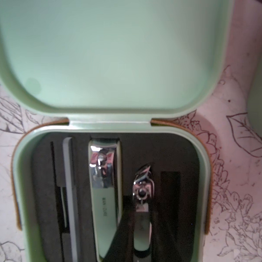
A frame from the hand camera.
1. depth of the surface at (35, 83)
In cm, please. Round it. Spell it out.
eight centimetres
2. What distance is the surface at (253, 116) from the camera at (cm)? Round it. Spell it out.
eight centimetres
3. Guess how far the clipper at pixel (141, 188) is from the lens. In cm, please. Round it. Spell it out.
nine centimetres
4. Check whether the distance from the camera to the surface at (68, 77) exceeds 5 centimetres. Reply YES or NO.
YES
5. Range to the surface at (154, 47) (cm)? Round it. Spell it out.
seven centimetres
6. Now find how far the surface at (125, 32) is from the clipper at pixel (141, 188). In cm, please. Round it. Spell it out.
eight centimetres
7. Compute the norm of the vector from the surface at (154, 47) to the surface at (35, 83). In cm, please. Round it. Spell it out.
six centimetres
